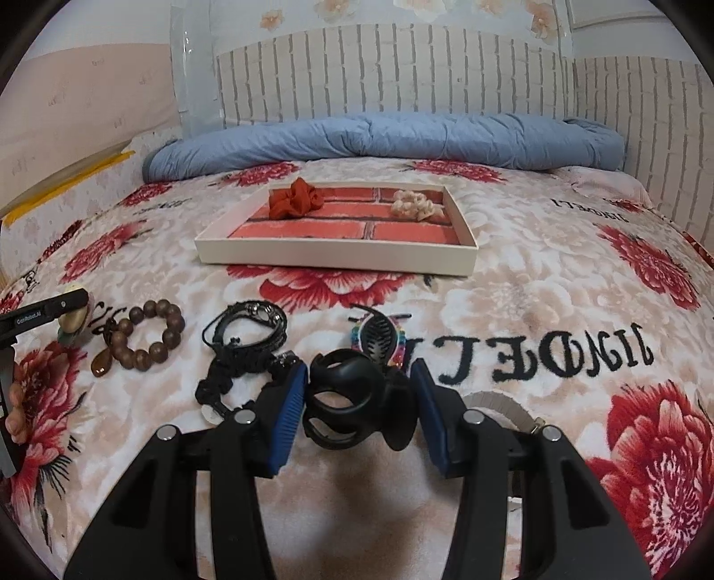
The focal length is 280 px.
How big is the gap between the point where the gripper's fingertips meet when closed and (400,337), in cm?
7.0

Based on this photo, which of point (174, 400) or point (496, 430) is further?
point (174, 400)

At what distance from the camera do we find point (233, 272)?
30.2 cm

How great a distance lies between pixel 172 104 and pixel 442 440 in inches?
65.85

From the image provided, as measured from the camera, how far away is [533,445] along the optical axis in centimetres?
6.2

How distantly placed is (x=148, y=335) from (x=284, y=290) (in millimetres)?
156

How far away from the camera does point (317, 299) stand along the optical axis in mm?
257

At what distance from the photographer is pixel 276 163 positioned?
0.85 metres

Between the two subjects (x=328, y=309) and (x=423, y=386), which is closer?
(x=423, y=386)

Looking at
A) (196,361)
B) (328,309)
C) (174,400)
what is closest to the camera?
(174,400)

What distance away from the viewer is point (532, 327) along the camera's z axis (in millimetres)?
207

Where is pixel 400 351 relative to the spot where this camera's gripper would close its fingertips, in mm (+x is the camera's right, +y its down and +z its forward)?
(28, 5, 58)

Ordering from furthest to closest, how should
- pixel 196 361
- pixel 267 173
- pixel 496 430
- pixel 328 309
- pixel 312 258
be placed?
pixel 267 173 → pixel 312 258 → pixel 328 309 → pixel 196 361 → pixel 496 430

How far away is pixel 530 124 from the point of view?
2.238ft

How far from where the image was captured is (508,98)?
0.92 m

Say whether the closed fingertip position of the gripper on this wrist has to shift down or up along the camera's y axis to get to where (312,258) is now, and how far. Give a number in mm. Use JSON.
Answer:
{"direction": "up", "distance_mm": 72}

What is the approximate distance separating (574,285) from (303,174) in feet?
2.15

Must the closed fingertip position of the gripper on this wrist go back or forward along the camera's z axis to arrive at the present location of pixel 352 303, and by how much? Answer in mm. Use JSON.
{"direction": "forward", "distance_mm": 115}

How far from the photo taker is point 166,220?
495 millimetres

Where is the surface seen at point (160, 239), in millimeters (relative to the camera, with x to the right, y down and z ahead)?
(-361, -97, 403)

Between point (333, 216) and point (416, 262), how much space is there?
18.7 centimetres

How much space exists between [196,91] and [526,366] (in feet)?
5.68

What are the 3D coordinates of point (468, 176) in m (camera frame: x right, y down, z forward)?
(0.278, -0.292, 0.608)

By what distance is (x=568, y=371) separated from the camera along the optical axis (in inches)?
6.35

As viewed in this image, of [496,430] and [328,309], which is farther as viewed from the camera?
[328,309]

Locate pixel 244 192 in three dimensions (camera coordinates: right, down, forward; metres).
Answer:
(-0.271, -0.240, 0.587)

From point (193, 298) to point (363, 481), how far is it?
0.828ft
